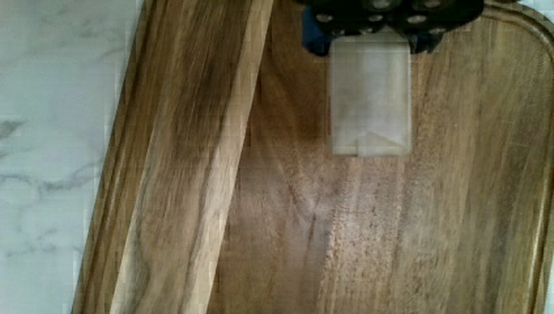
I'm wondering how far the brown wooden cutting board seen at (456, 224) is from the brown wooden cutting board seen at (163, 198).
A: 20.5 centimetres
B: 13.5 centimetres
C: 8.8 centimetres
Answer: A
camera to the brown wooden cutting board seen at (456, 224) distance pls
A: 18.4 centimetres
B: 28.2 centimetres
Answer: B
